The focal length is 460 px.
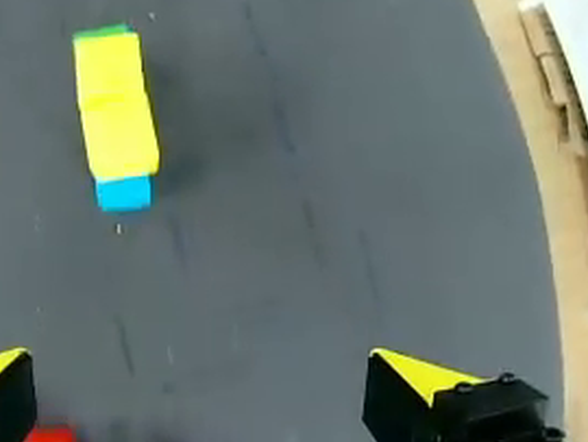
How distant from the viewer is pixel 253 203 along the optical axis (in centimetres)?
28.9

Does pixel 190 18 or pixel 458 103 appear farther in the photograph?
pixel 458 103

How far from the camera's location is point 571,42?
1244 mm

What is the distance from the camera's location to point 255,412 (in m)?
0.28

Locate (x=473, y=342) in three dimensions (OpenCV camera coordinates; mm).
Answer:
(141, 94, 329)

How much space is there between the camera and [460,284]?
329mm

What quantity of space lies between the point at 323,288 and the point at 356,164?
0.09m

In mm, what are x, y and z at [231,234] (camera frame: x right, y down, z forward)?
(-38, 8, 283)

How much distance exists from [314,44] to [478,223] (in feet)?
0.60

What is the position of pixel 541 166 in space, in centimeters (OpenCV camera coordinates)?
(80.2, -16.0, 132.2)

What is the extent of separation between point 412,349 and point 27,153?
290 millimetres

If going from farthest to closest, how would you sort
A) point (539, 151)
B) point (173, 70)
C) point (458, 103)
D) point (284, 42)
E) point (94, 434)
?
point (539, 151) > point (458, 103) > point (284, 42) > point (173, 70) > point (94, 434)

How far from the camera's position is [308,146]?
0.30 metres

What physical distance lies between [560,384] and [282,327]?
0.28 metres

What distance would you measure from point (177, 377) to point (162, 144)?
146mm

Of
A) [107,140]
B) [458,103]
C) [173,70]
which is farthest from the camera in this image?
[458,103]

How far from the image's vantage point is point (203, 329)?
10.71 inches

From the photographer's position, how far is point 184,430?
0.26 meters

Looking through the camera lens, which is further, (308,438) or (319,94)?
(319,94)

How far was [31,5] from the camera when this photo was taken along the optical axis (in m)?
0.26

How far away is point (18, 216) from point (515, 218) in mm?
366

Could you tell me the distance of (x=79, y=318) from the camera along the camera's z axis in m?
0.25
